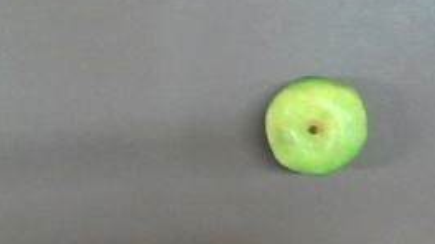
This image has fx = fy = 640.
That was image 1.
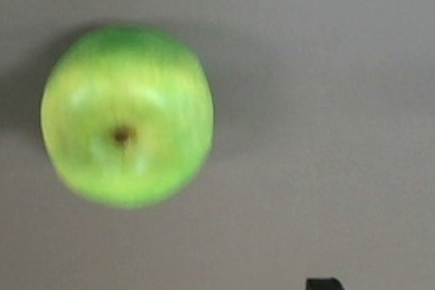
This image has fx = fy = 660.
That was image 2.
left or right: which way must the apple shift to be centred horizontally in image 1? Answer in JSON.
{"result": "left"}

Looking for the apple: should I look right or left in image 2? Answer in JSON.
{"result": "left"}

